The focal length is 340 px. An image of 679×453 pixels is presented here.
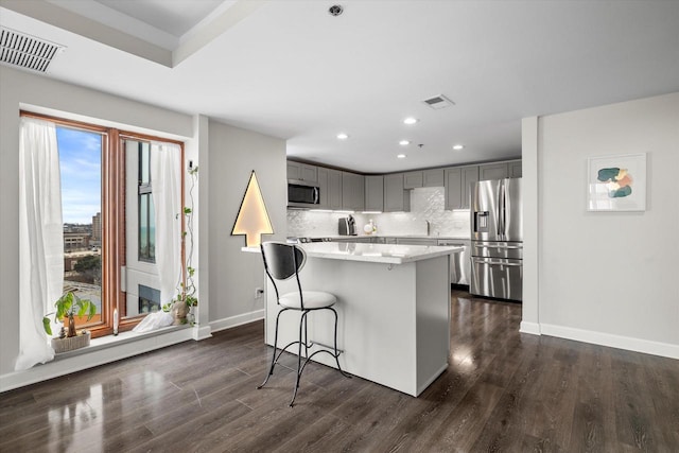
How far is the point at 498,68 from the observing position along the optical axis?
8.30 ft

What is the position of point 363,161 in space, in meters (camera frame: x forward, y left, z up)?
(6.29, -0.44, 1.20)

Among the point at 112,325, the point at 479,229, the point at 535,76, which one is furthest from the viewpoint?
the point at 479,229

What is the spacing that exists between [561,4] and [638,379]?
2.71 meters

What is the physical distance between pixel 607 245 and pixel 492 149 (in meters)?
2.36

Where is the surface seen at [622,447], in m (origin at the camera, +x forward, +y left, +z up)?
(1.81, -1.51, -1.17)

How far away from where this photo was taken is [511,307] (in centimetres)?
488

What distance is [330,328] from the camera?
279 centimetres

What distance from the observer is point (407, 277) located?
2346 millimetres

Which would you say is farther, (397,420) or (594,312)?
(594,312)

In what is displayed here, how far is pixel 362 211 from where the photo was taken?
7.60 metres

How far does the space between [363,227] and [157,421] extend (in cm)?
628

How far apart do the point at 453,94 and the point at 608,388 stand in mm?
2584

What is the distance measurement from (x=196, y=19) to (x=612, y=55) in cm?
288

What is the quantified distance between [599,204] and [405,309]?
2459mm

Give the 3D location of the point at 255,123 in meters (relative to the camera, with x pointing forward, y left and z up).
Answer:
(3.93, 0.97, 1.19)

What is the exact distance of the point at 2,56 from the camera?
2320 mm

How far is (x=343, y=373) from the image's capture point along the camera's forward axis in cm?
267

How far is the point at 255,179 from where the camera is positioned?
167 inches

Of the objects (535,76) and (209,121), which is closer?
(535,76)

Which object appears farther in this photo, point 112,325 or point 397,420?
point 112,325

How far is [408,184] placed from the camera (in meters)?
7.17

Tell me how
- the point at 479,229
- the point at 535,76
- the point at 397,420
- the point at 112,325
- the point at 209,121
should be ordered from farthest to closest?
the point at 479,229 > the point at 209,121 > the point at 112,325 > the point at 535,76 > the point at 397,420
